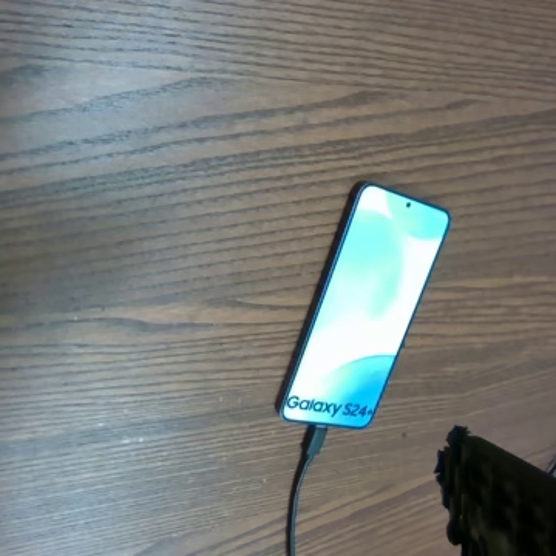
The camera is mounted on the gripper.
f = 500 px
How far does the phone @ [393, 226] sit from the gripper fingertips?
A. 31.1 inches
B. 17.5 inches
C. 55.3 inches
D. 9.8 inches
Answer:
D
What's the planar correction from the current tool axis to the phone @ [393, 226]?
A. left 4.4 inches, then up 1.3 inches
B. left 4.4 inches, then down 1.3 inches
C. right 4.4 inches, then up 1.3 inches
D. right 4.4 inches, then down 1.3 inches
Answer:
D
